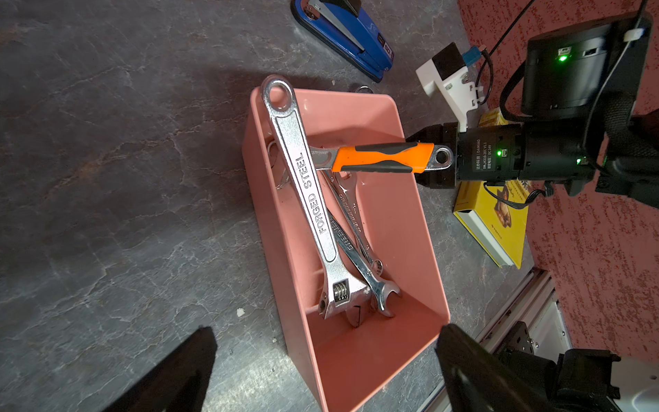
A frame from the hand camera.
Find the depth of the spot at pixel (101, 269). Answer: About 17.2 cm from the camera.
Find the depth of the spot at pixel (341, 204). Answer: About 28.6 cm from the camera.
Find the depth of the spot at pixel (387, 369). Answer: About 19.7 cm from the camera.
Find the depth of the spot at pixel (529, 263). Answer: About 55.5 cm from the camera.
Find the depth of the spot at pixel (162, 363). Answer: About 7.3 cm from the camera.
